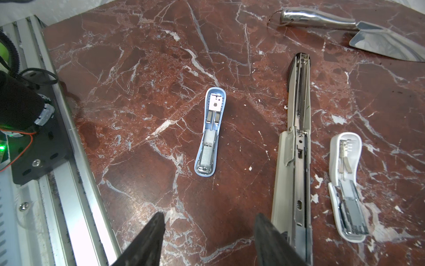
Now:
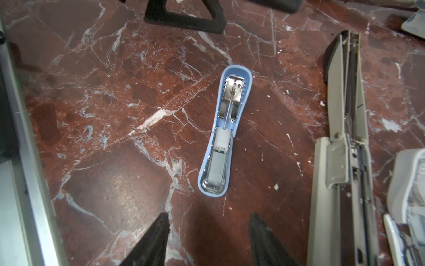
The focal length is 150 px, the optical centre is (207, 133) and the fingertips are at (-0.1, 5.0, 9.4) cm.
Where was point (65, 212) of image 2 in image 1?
[107, 192]
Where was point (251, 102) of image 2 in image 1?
[232, 110]
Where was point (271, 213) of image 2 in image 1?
[247, 186]
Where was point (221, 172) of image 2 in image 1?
[209, 159]
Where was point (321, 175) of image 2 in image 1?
[281, 158]
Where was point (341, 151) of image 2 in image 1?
[291, 139]
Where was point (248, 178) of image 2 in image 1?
[230, 164]
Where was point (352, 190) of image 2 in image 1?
[295, 164]
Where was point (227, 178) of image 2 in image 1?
[214, 163]
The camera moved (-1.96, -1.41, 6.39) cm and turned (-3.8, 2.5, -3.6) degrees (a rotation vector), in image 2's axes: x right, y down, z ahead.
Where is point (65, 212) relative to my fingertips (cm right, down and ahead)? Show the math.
Match in image 1: (107, 192)
Lens distortion: small
Without the rotation = (107, 192) rotated by (3.8, -2.5, 3.6) degrees = (96, 176)
Disparity in y = 176 − 212 = -36 px
Pixels from centre = 176 − 133 = 43 px
Depth = (focal length × move down − pixels from centre × move ahead) / disparity = (150 × (-1.41) − 43 × 6.39) / (-36) = (-211.5 − 274.77) / (-36) = -486.27 / (-36) = 13.5 cm
Right of the camera ≈ -12.8 cm
Down from the camera ≈ 6.6 cm
Offset = (right, down, depth) − fingertips = (-12.8, 6.6, 13.5) − (-0.1, 5.0, 9.4) = (-12.7, 1.6, 4.1) cm
Between the fingers? no
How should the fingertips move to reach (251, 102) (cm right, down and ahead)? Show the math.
Match in image 1: (232, 110)
Lens distortion: small
Without the rotation = (232, 110) rotated by (3.8, -2.5, 3.6) degrees = (227, 101)
Disparity in x = 227 − 251 = -24 px
Pixels from centre = 227 − 207 = 20 px
Depth = (focal length × move right − pixels from centre × move ahead) / disparity = (150 × (-1.96) − 20 × 6.39) / (-24) = (-294 − 127.8) / (-24) = -421.8 / (-24) = 17.6 cm
Right of the camera = (x − centre x) × depth / focal length = (251 − 207) × 17.6 / 150 = 5.2 cm
Down from the camera = (y − centre y) × depth / focal length = (102 − 133) × 17.6 / 150 = -3.6 cm
Offset = (right, down, depth) − fingertips = (5.2, -3.6, 17.6) − (-0.1, 5.0, 9.4) = (5.3, -8.6, 8.2) cm
Between the fingers? no
